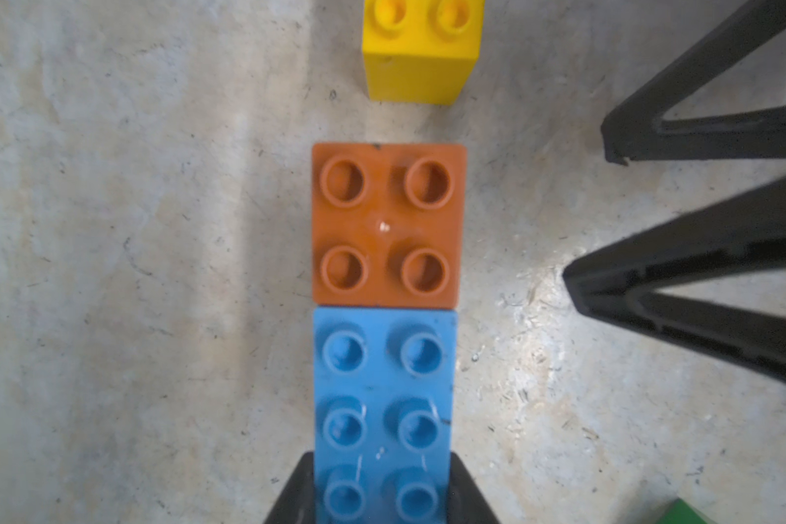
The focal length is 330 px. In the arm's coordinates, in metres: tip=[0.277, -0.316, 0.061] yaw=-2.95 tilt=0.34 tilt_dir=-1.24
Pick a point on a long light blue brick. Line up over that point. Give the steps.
Long light blue brick: at (384, 401)
Spot straight below the gripper: (367, 457)
Error right in the picture: about 0.006 m
Error up in the picture: about 0.028 m
Picture right, in the arm's axes = (cos(yaw), sin(yaw)) = (cos(-2.95), sin(-2.95)) = (-0.982, -0.190)
Picture up, in the arm's axes = (-sin(yaw), cos(yaw)) = (0.190, -0.982)
Move = error right * picture right + error up * picture up = 0.006 * (-0.982, -0.190) + 0.028 * (0.190, -0.982) = (-0.001, -0.029) m
New position = tip + move = (0.277, -0.316) + (-0.001, -0.029) = (0.276, -0.345) m
Distance to move = sqrt((-0.001)^2 + (-0.029)^2) = 0.029 m
Lined up before moving (within 0.02 m)? 0.029 >= 0.02, so no
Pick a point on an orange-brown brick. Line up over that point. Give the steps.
Orange-brown brick: at (390, 225)
Spot straight below the gripper: (367, 457)
Error right in the picture: about 0.006 m
Error up in the picture: about 0.062 m
Picture right, in the arm's axes = (cos(yaw), sin(yaw)) = (cos(-2.95), sin(-2.95)) = (-0.982, -0.190)
Picture up, in the arm's axes = (-sin(yaw), cos(yaw)) = (0.190, -0.982)
Move = error right * picture right + error up * picture up = 0.006 * (-0.982, -0.190) + 0.062 * (0.190, -0.982) = (0.006, -0.062) m
New position = tip + move = (0.277, -0.316) + (0.006, -0.062) = (0.283, -0.378) m
Distance to move = sqrt(0.006^2 + (-0.062)^2) = 0.062 m
Lined up before moving (within 0.02 m)? 0.062 >= 0.02, so no
